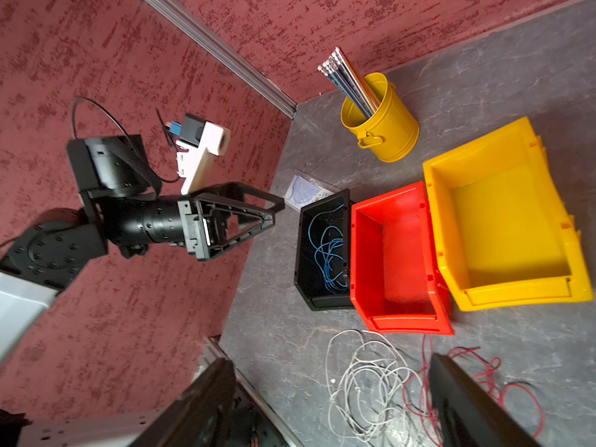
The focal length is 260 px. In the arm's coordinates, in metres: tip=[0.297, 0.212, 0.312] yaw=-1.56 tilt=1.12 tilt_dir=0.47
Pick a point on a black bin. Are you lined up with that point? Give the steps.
Black bin: pixel (321, 299)
Where the gripper would land if lowered vertically: (507, 371)
Offset right in the image ≈ -0.245 m
Offset up in the image ≈ 0.102 m
Image right, in the arm's axes = (cos(yaw), sin(yaw)) = (cos(-1.56), sin(-1.56)) = (0.011, -1.000)
Image up, in the arm's axes = (-sin(yaw), cos(yaw)) = (1.000, 0.011)
Move = offset right × image right + offset up × image up = -0.245 × (0.011, -1.000) + 0.102 × (1.000, 0.011) = (0.099, 0.246) m
New position = tip + move = (0.297, 0.212) + (0.099, 0.246) = (0.396, 0.458) m
Distance to move = √(0.099² + 0.246²) = 0.265 m
Lined up (within 0.02 m)? 0.265 ≥ 0.02, so no
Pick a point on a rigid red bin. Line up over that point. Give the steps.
Rigid red bin: pixel (400, 298)
Where the gripper would land if lowered vertically: (507, 371)
Offset right in the image ≈ -0.117 m
Offset up in the image ≈ 0.093 m
Image right, in the arm's axes = (cos(yaw), sin(yaw)) = (cos(-1.56), sin(-1.56)) = (0.011, -1.000)
Image up, in the arm's axes = (-sin(yaw), cos(yaw)) = (1.000, 0.011)
Move = offset right × image right + offset up × image up = -0.117 × (0.011, -1.000) + 0.093 × (1.000, 0.011) = (0.092, 0.118) m
New position = tip + move = (0.297, 0.212) + (0.092, 0.118) = (0.389, 0.330) m
Distance to move = √(0.092² + 0.118²) = 0.150 m
Already lined up (within 0.02 m)? 0.150 ≥ 0.02, so no
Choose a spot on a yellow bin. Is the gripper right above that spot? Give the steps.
Yellow bin: pixel (387, 133)
Where the gripper would land if lowered vertically: (507, 371)
Offset right in the image ≈ -0.069 m
Offset up in the image ≈ 0.326 m
Image right, in the arm's axes = (cos(yaw), sin(yaw)) = (cos(-1.56), sin(-1.56)) = (0.011, -1.000)
Image up, in the arm's axes = (-sin(yaw), cos(yaw)) = (1.000, 0.011)
Move = offset right × image right + offset up × image up = -0.069 × (0.011, -1.000) + 0.326 × (1.000, 0.011) = (0.325, 0.073) m
New position = tip + move = (0.297, 0.212) + (0.325, 0.073) = (0.622, 0.285) m
Distance to move = √(0.325² + 0.073²) = 0.333 m
Lined up (within 0.02 m)? 0.333 ≥ 0.02, so no
